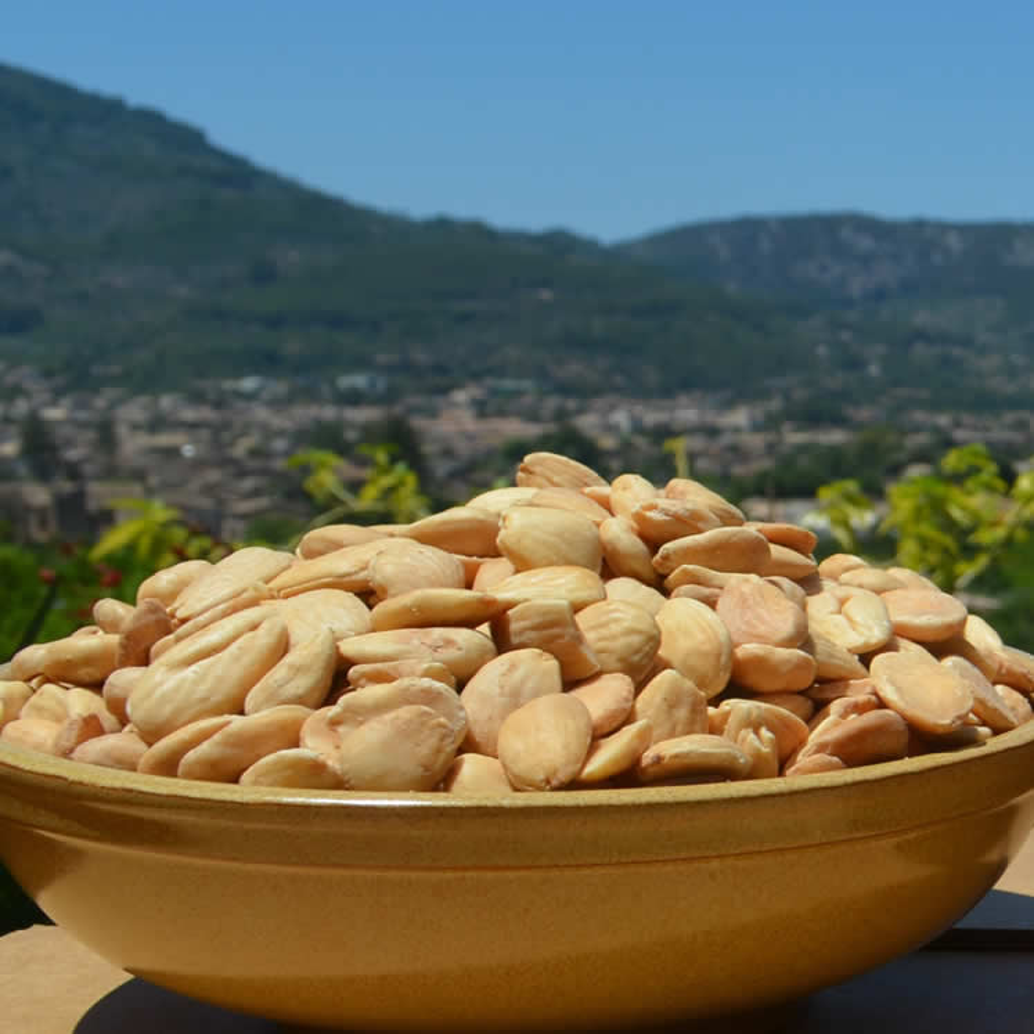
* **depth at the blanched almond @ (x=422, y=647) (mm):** 356
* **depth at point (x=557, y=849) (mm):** 328
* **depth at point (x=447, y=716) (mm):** 345
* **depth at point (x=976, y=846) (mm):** 364
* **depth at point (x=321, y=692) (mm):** 355
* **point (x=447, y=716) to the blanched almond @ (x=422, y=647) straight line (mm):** 15
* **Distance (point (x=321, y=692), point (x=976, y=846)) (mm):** 101
